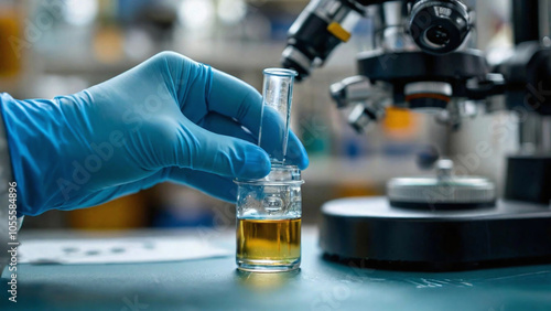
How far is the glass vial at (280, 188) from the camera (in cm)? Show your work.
Endpoints: (273, 68), (266, 272)
Physical span ≈ 9.2 cm
Apparent span = √((273 - 266)² + (272 - 68)²) = 204 px
Focal length ≈ 650 px
Distance from the camera = focal length · physical span / apparent span = 650 · 9.2 / 204 = 29.3 cm
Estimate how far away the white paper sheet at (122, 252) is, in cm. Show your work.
Endpoints: (17, 254), (227, 249)
Physical span ≈ 11.7 cm
Apparent span = √((227 - 17)² + (254 - 249)²) = 210 px
Distance from the camera = focal length · physical span / apparent span = 650 · 11.7 / 210 = 36.2 cm
